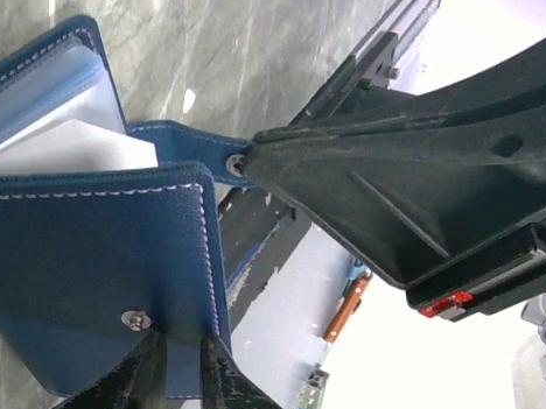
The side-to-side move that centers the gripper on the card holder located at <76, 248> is 2.4 centimetres left.
